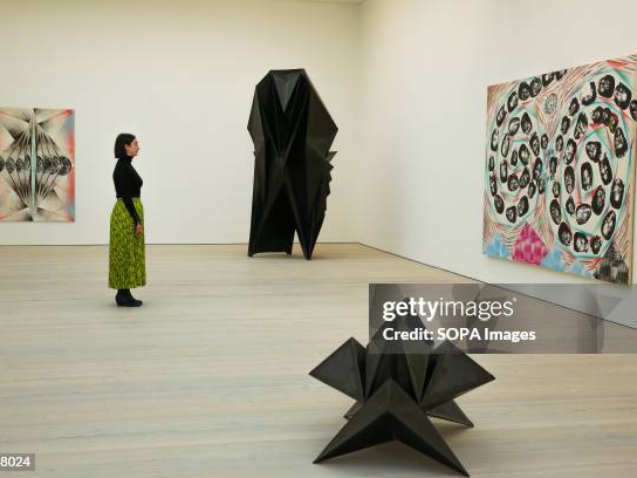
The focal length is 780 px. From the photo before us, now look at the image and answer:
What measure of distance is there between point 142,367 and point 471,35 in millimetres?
5531

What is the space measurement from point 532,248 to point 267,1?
6.88 m

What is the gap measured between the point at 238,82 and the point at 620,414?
9341 millimetres

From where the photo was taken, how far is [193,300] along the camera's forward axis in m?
6.92

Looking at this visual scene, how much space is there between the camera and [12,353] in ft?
15.8

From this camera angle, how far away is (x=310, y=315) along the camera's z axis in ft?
20.7

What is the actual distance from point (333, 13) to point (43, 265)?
614cm

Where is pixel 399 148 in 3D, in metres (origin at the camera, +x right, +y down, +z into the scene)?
(1.10, -1.23, 10.65)

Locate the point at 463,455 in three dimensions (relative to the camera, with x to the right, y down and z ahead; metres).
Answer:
(0.59, 0.88, 3.21)

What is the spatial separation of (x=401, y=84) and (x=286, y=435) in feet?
25.8

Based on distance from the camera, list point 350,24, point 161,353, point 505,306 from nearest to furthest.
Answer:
point 161,353 < point 505,306 < point 350,24

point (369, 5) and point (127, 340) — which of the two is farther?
point (369, 5)

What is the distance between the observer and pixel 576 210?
21.3 ft

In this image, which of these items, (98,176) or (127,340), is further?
(98,176)

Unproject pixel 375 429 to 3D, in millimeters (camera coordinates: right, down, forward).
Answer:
(222, 744, 3071)

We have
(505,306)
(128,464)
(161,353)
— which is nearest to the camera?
(128,464)

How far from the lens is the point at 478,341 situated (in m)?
5.33

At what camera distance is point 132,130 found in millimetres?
11858

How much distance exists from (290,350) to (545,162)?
10.5 ft

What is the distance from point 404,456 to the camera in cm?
320

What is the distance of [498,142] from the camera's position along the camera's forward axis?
7767 millimetres

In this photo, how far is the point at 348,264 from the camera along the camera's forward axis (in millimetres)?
9829

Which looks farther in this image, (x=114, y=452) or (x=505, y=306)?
(x=505, y=306)
